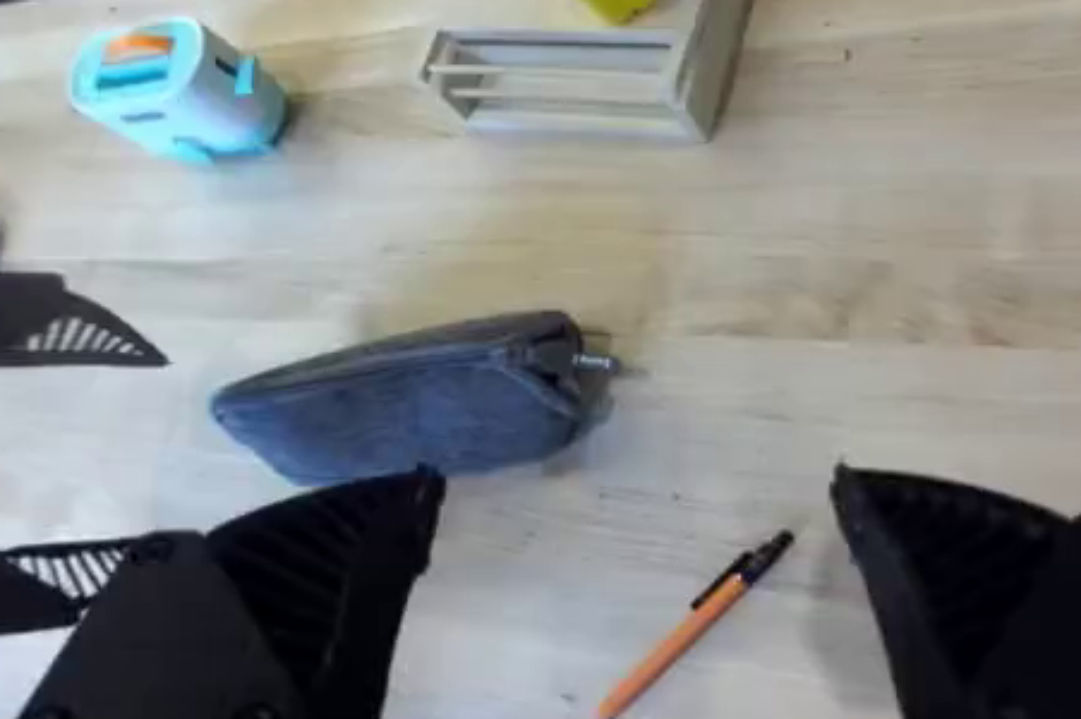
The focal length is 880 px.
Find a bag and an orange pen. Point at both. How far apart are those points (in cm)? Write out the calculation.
Bag: at (413, 401), depth ≈ 48.9 cm
Orange pen: at (691, 624), depth ≈ 46.4 cm
Offset across the image ≈ 19.3 cm
Depth offset = 48.9 - 46.4 = 2.5 cm
Total distance = √(offset across the image² + depth offset²) = √(19.3² + 2.5²) = 19.5 cm
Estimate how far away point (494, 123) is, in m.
0.590
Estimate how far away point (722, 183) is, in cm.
52.1
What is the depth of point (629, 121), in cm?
54.5
